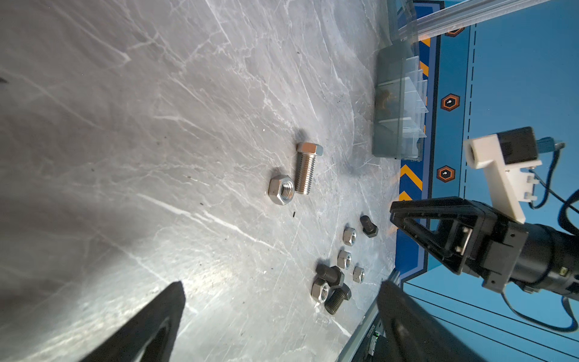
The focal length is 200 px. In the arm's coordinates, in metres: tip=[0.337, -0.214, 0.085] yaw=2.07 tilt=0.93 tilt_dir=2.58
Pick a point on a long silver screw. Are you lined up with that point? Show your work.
Long silver screw: at (310, 150)
Where the gripper would land if lowered vertically: (200, 251)
Gap right in the image ~ 0.105 m
Gap up in the image ~ 0.070 m
Image right, in the arm's axes = (cos(yaw), sin(yaw)) = (cos(2.07), sin(2.07)) = (-0.479, 0.878)
Image up, in the arm's axes = (-sin(yaw), cos(yaw)) = (-0.878, -0.479)
Move = gap right * image right + gap up * image up = 0.105 * (-0.479, 0.878) + 0.070 * (-0.878, -0.479) = (-0.112, 0.059) m
Target = tip + move = (0.337, -0.214) + (-0.112, 0.059) = (0.225, -0.155) m
Length of the move = sqrt((-0.112)**2 + 0.059**2) = 0.127 m
Lined up (within 0.02 m)? 0.127 >= 0.02, so no
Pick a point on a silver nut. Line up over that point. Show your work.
Silver nut: at (280, 192)
Where the gripper would land if lowered vertically: (200, 251)
Gap right in the image ~ 0.070 m
Gap up in the image ~ 0.032 m
Image right, in the arm's axes = (cos(yaw), sin(yaw)) = (cos(2.07), sin(2.07)) = (-0.479, 0.878)
Image up, in the arm's axes = (-sin(yaw), cos(yaw)) = (-0.878, -0.479)
Move = gap right * image right + gap up * image up = 0.070 * (-0.479, 0.878) + 0.032 * (-0.878, -0.479) = (-0.062, 0.046) m
Target = tip + move = (0.337, -0.214) + (-0.062, 0.046) = (0.275, -0.168) m
Length of the move = sqrt((-0.062)**2 + 0.046**2) = 0.077 m
Lined up before moving (within 0.02 m)? 0.077 >= 0.02, so no
